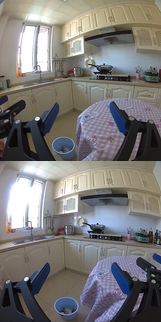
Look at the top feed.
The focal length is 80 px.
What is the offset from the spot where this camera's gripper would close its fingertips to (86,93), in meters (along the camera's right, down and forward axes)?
(0.099, 0.208, 1.296)

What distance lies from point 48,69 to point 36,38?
0.928 m

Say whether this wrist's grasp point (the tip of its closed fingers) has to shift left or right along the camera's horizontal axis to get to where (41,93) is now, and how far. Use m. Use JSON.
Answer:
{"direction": "left", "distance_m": 0.645}

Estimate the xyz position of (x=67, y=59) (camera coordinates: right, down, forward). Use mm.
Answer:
(-387, -642, 2190)

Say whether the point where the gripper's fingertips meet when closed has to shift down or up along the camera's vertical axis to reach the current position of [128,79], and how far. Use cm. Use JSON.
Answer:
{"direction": "up", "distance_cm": 6.7}

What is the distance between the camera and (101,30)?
3.939 ft

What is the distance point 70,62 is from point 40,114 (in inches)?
66.22

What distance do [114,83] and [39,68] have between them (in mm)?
1596

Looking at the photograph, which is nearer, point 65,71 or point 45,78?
point 45,78

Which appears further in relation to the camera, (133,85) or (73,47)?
(73,47)

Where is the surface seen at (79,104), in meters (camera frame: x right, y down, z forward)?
(-0.028, 0.506, 1.589)

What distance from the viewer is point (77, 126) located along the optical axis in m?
0.428

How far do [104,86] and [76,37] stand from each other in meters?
1.301

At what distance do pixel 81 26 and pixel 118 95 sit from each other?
1.592 metres

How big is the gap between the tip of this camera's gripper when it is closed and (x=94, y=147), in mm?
223

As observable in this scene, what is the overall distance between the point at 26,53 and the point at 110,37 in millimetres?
1832

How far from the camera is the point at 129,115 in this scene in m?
0.354

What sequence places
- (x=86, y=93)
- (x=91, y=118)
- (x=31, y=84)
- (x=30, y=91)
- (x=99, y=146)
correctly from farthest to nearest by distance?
(x=86, y=93) > (x=31, y=84) > (x=30, y=91) > (x=91, y=118) > (x=99, y=146)

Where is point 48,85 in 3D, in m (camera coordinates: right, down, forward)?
(-0.538, 0.078, 1.220)

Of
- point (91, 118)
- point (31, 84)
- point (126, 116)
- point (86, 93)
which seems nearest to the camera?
point (126, 116)

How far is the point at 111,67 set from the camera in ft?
4.424

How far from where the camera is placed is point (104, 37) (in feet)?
3.749

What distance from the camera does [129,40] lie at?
105.1 centimetres

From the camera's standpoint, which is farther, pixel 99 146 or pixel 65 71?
pixel 65 71

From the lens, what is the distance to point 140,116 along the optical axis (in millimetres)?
311

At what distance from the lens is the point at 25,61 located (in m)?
1.408

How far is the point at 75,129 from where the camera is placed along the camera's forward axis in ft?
3.661
